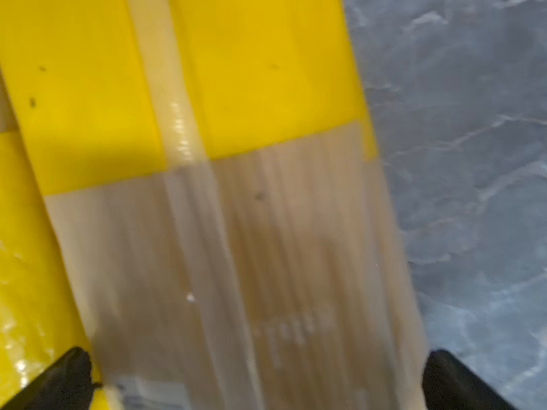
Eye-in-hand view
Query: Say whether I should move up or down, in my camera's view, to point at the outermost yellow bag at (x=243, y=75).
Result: Up
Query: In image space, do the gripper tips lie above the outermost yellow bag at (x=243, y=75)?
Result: No
